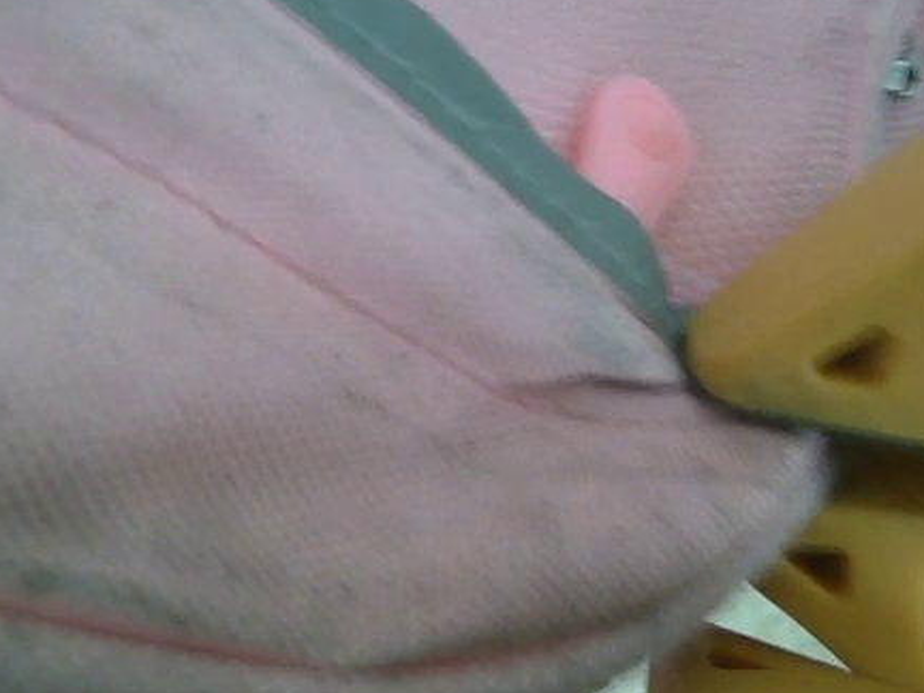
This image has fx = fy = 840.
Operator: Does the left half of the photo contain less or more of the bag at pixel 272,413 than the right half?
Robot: more
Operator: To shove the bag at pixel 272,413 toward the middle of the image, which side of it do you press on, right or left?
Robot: left
